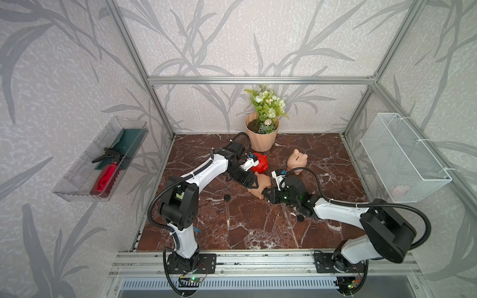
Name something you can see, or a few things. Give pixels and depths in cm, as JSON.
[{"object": "red spray bottle", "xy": [110, 177], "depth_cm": 57.9}, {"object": "beige flower pot", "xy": [262, 134], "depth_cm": 98.0}, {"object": "green white artificial plant", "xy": [268, 112], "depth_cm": 94.0}, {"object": "green cloth in tray", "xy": [127, 141], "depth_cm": 76.3}]
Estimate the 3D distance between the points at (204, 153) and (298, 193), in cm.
66.4
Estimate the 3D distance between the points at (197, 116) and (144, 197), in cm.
55.3
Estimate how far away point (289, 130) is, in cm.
126.4
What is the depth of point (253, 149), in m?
1.124
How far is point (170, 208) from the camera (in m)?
0.501
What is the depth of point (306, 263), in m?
0.764
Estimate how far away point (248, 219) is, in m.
0.872
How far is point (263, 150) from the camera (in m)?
1.117
